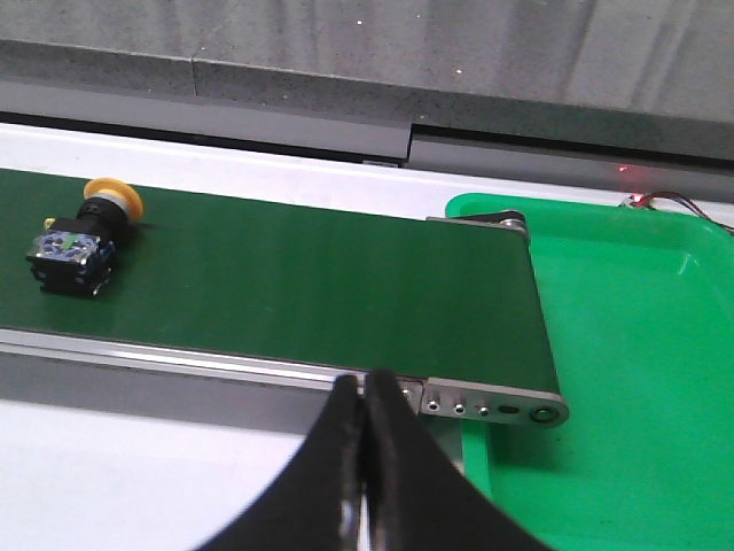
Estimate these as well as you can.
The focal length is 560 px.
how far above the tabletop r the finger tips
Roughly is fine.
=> The tool tip's height over the tabletop is 22 cm.
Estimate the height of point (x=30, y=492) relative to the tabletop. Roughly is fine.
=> Measured up from the tabletop, point (x=30, y=492) is at 0 cm.
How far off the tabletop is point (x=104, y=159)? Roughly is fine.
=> Point (x=104, y=159) is 0 cm above the tabletop.
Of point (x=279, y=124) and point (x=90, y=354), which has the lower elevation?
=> Of point (x=279, y=124) and point (x=90, y=354), point (x=279, y=124) is lower.
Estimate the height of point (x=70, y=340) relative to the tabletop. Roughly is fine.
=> Relative to the tabletop, the height of point (x=70, y=340) is 7 cm.
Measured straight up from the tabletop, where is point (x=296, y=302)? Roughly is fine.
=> Measured up from the tabletop, point (x=296, y=302) is at 6 cm.
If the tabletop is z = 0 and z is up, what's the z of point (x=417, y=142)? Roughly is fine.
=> Point (x=417, y=142) is 3 cm above the tabletop.
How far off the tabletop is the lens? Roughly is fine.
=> The camera is 32 cm above the tabletop.
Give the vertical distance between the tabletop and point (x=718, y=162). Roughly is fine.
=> Relative to the tabletop, the height of point (x=718, y=162) is 4 cm.
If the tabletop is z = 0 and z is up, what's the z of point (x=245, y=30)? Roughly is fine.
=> Point (x=245, y=30) is 10 cm above the tabletop.
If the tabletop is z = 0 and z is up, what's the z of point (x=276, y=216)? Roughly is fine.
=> Relative to the tabletop, the height of point (x=276, y=216) is 7 cm.
